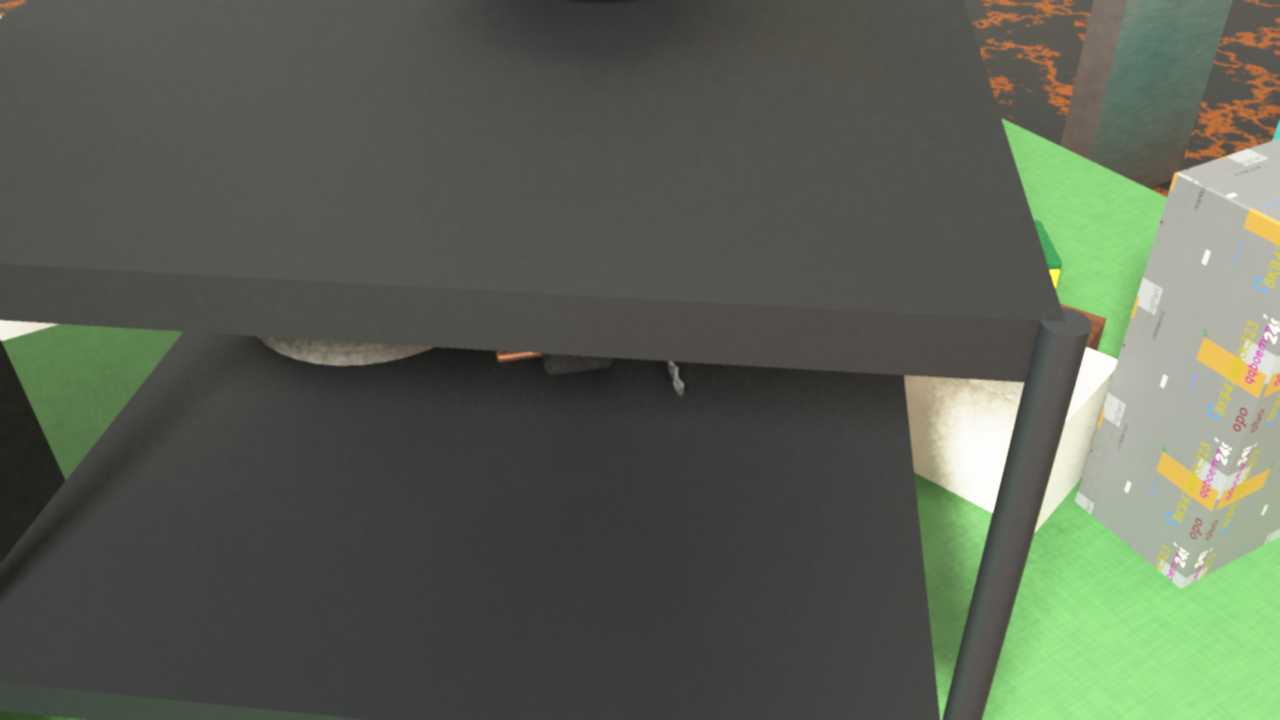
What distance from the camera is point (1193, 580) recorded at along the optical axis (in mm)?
536

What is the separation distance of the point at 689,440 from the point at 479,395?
0.083 meters

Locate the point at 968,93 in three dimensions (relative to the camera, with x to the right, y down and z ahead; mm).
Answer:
(83, -67, 276)

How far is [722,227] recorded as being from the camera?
22.5 centimetres

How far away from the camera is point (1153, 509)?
1.753 ft

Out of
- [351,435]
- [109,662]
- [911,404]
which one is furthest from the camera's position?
[911,404]

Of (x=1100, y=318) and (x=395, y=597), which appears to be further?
(x=1100, y=318)

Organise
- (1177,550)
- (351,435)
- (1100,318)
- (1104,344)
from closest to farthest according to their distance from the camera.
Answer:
(351,435) → (1177,550) → (1100,318) → (1104,344)

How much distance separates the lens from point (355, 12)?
33.3 centimetres

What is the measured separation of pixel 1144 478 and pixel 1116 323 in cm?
20.8

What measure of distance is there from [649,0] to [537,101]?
0.079m

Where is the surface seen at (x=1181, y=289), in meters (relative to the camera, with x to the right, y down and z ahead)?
(0.238, -0.031, 0.481)

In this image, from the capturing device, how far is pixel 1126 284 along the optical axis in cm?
74.9

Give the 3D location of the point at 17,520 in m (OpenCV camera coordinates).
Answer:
(-0.286, 0.074, 0.503)

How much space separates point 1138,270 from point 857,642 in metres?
0.548

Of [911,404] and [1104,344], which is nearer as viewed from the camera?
[911,404]

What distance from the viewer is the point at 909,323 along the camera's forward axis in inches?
7.89

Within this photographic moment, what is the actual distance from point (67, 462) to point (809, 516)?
46.7 centimetres

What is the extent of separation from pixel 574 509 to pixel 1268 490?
35.7cm

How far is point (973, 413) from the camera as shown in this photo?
555 mm

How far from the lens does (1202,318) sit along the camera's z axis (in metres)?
0.475

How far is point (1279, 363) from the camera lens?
45.3cm
